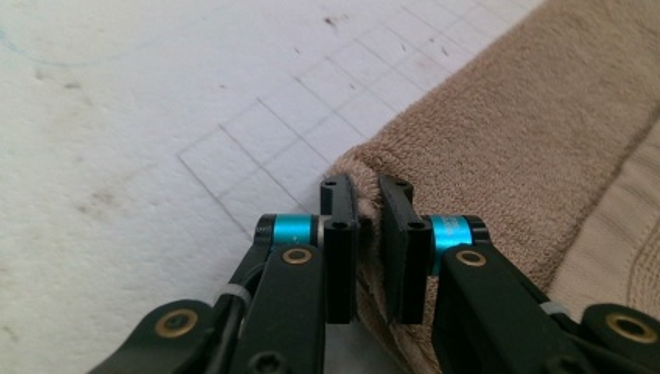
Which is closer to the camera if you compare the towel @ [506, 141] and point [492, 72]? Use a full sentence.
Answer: Looking at the towel @ [506, 141] and point [492, 72], what sits nearer the lens is the towel @ [506, 141].
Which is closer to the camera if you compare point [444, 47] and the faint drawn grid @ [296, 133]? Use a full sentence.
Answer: Looking at point [444, 47] and the faint drawn grid @ [296, 133], what sits nearer the lens is the faint drawn grid @ [296, 133].
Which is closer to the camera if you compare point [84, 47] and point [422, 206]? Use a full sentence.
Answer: Looking at point [84, 47] and point [422, 206], what sits nearer the lens is point [422, 206].
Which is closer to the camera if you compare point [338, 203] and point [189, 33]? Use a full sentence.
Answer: Looking at point [338, 203] and point [189, 33], what sits nearer the lens is point [338, 203].
